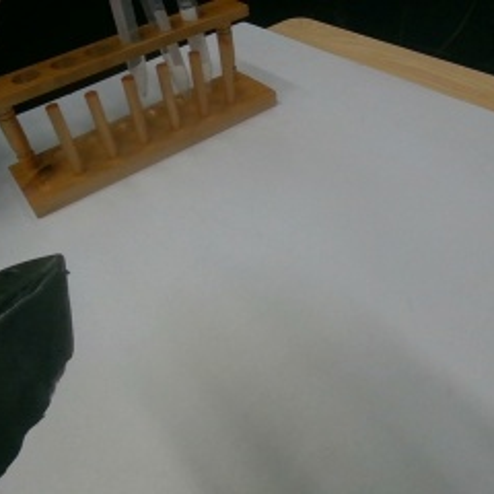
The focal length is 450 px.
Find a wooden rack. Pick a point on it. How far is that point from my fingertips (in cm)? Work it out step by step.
Where the fingertips would meet: pixel (277, 272), depth ≈ 11.2 cm
Wooden rack: pixel (58, 173), depth ≈ 36.4 cm
Forward = object depth − fingertip depth = 36.4 − 11.2 = 25.2 cm
Right of the fingertips ≈ -15.8 cm
Down from the fingertips ≈ -6.6 cm
Distance = √(forward² + right² + down²) = √(25.2² + (-15.8)² + (-6.6)²) = 30.5 cm
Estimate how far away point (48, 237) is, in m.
0.334
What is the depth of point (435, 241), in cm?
28.9
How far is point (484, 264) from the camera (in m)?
0.273
